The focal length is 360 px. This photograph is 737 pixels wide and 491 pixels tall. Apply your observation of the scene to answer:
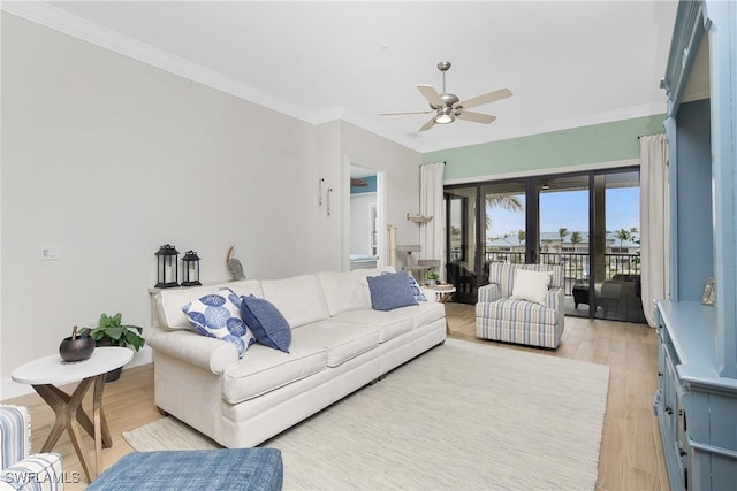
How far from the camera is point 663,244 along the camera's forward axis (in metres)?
4.64

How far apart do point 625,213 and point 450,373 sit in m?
3.81

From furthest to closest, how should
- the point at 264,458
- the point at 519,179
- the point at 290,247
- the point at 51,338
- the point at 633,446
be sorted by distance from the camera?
the point at 519,179, the point at 290,247, the point at 51,338, the point at 633,446, the point at 264,458

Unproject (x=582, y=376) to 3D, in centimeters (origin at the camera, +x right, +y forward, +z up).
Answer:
(185, 314, -114)

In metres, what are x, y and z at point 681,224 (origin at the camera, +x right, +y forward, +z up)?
(2.02, 2.34, 0.13)

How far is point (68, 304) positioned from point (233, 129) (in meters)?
2.36

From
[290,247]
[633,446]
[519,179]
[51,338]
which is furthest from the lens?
[519,179]

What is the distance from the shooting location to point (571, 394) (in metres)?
2.77

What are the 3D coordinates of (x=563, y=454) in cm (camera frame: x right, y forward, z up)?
(108, 201, -116)

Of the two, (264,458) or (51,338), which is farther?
(51,338)

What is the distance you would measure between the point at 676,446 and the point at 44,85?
4656mm

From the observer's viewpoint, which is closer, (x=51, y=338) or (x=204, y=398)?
(x=204, y=398)

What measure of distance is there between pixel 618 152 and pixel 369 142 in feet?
11.6

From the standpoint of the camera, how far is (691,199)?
7.52 ft

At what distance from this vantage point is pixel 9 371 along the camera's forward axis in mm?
2723

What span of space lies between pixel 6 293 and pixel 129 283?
82 cm

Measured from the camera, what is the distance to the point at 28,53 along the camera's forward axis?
2803 millimetres

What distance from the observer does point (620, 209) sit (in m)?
5.16

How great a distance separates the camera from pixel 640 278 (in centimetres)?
493

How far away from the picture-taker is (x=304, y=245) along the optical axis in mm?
5055

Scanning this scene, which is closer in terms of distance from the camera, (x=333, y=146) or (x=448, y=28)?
(x=448, y=28)

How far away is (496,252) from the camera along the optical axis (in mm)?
6227

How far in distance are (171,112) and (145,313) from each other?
78.9 inches
